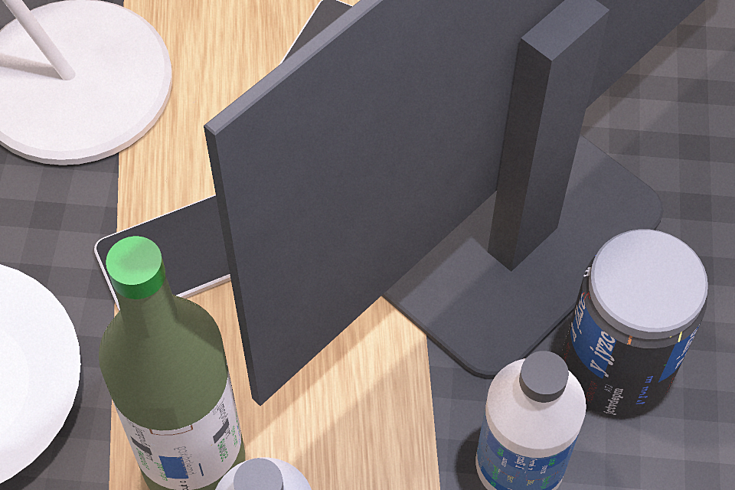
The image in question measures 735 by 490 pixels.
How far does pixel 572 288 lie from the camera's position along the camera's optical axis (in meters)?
1.076

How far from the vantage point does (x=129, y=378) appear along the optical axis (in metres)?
0.827

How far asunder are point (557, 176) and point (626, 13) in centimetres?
12.5

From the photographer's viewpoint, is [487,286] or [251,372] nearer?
[251,372]

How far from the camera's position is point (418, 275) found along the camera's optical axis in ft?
3.546

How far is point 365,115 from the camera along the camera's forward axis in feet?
2.498

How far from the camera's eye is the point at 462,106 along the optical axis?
860mm

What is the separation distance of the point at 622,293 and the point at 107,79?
1.588 ft

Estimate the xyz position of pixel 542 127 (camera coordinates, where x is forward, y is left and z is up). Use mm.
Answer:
(915, -115, 77)

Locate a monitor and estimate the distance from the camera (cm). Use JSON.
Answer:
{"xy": [417, 164], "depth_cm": 86.5}

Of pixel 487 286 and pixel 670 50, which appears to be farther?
pixel 670 50

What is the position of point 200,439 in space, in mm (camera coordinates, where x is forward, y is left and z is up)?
(897, 107, -125)

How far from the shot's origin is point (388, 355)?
3.472 ft

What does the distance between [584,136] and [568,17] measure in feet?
0.994

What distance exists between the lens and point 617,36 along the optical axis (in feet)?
3.273

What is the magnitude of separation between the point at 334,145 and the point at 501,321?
1.134 feet

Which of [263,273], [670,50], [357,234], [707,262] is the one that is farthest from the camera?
[670,50]

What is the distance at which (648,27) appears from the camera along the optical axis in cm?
103.7
